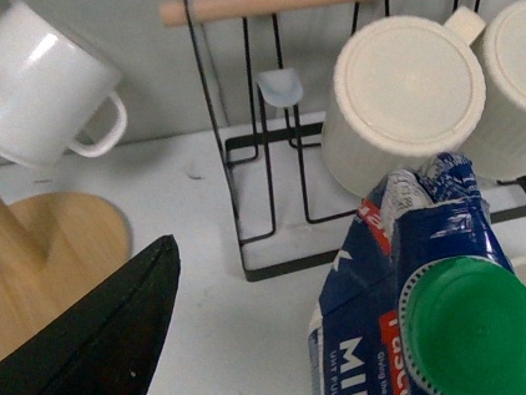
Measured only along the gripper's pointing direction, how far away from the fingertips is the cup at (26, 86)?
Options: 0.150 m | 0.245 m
0.150 m
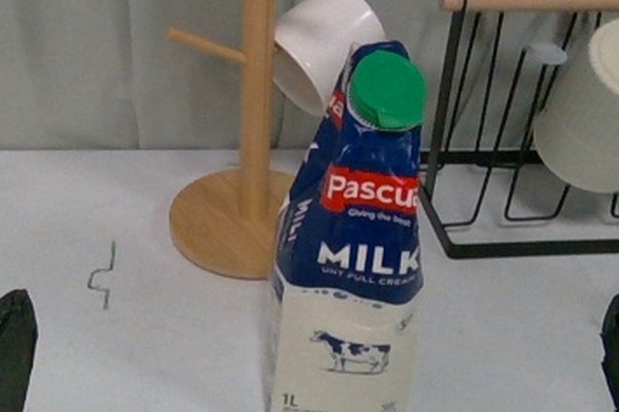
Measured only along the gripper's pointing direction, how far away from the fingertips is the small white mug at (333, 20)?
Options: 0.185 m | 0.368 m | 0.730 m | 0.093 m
0.368 m
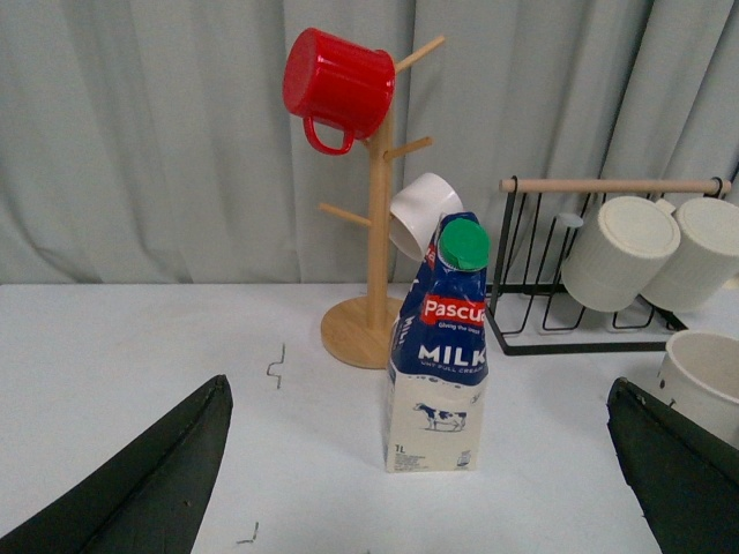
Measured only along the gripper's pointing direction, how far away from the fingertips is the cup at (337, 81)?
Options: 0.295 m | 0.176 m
0.295 m
